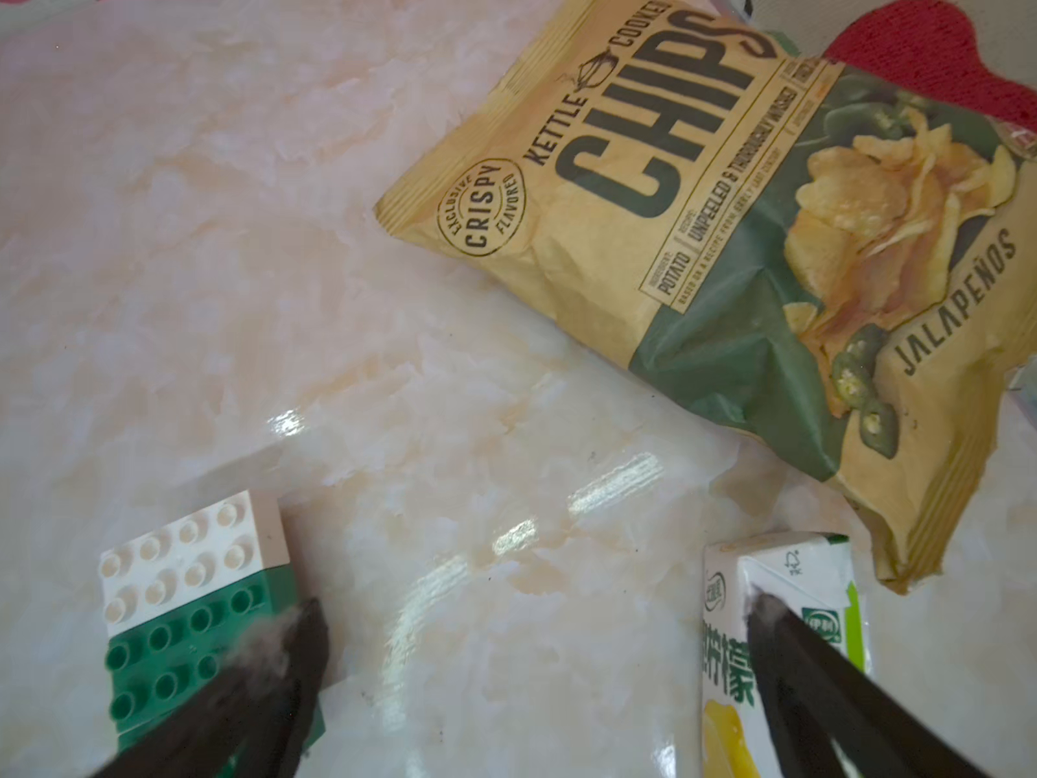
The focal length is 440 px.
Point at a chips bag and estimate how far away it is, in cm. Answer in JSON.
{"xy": [748, 236], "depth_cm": 16.5}
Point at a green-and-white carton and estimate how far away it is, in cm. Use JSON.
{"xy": [729, 657], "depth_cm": 16.2}
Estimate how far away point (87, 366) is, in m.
0.25
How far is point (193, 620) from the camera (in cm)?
17.2
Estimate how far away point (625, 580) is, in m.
0.20
